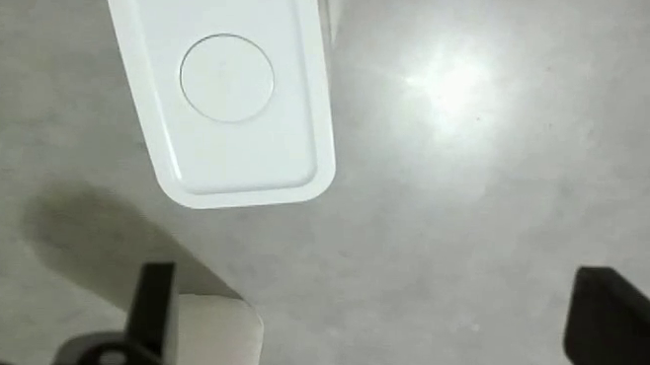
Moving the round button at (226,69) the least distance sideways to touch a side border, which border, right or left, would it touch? left
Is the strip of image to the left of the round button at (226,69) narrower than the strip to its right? yes
